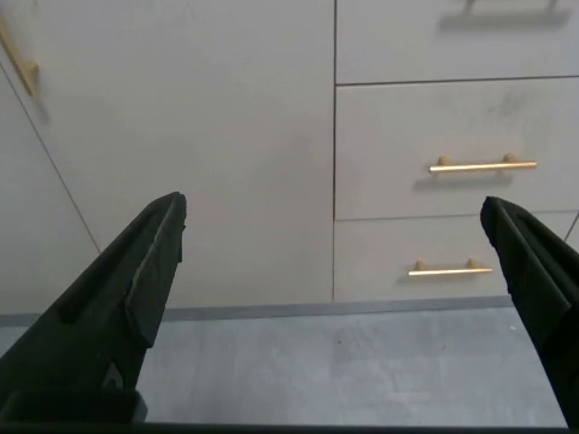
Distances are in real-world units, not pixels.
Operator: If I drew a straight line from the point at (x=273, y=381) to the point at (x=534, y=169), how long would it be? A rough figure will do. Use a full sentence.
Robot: The actual distance between the point at (x=273, y=381) and the point at (x=534, y=169) is close to 0.53 m.
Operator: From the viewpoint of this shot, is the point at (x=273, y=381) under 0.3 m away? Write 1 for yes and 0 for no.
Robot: 0
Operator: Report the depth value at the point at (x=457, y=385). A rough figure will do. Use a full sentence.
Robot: From the lens, the point at (x=457, y=385) is about 0.66 m away.
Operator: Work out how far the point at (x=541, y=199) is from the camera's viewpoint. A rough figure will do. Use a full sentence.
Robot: From the viewpoint of this photo, the point at (x=541, y=199) is 0.54 m away.
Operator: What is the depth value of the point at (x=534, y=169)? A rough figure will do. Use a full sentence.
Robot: In this image, the depth of the point at (x=534, y=169) is roughly 0.51 m.
